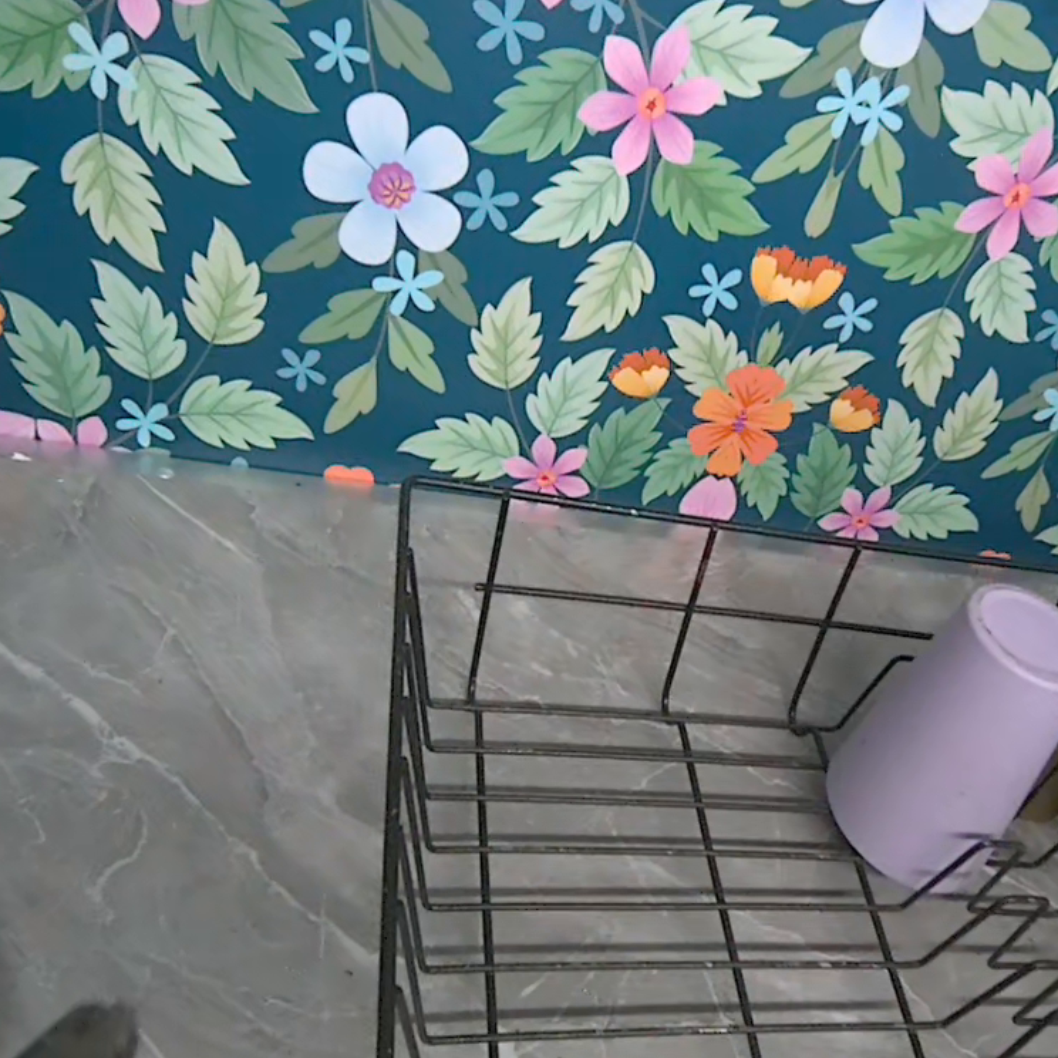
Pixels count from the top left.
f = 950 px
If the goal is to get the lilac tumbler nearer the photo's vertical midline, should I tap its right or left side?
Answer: right
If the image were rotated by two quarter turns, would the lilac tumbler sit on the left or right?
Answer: left
